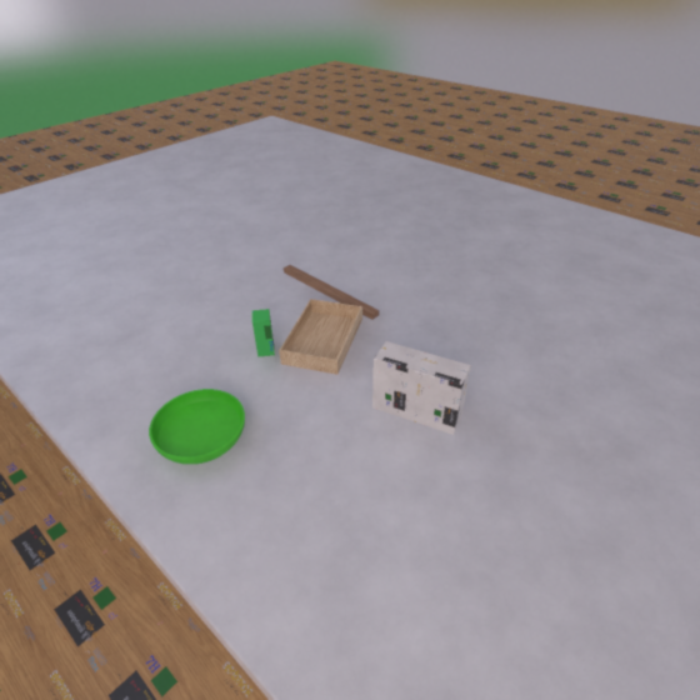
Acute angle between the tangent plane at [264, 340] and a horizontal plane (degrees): 90
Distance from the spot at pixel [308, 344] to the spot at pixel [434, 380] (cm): 23.7
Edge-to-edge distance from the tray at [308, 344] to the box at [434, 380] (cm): 6.8
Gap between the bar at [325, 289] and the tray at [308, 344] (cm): 1.1
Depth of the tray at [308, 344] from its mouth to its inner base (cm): 2.4
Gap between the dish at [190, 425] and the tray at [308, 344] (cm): 9.5
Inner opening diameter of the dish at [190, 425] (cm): 10.6
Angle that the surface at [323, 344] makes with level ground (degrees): 0
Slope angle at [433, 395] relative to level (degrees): 90
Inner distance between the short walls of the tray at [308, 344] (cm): 12.6
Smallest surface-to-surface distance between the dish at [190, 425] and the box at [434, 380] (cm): 15.8
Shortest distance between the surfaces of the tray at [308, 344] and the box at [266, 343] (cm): 1.5
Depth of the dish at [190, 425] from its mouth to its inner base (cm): 1.5
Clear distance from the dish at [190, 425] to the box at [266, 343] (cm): 9.3
